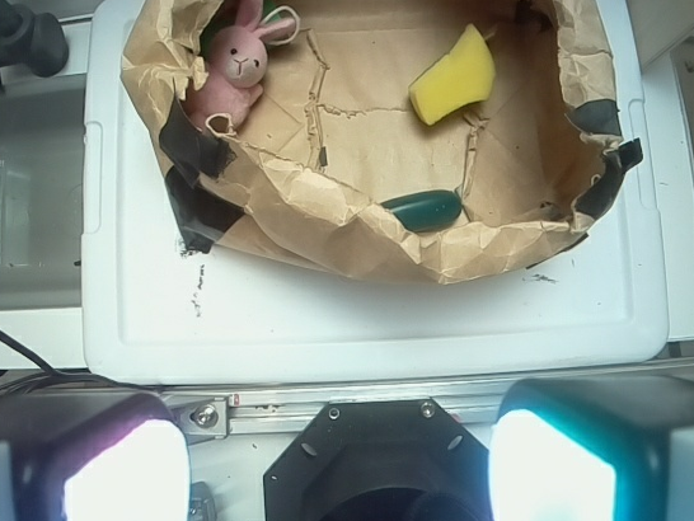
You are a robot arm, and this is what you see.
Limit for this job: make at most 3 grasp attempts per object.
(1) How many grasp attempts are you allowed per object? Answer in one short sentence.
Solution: I'm allowed at most 3 grasp attempts per object.
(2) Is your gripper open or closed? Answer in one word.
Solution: Open
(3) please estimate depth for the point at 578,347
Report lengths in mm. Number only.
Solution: 290
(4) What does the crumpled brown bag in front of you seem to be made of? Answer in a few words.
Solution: Brown paper, with black tape
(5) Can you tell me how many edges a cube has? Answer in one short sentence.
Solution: A cube has 12 edges.
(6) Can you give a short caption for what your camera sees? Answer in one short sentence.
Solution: A few small items lie in an open container on a white surface, seen from above.
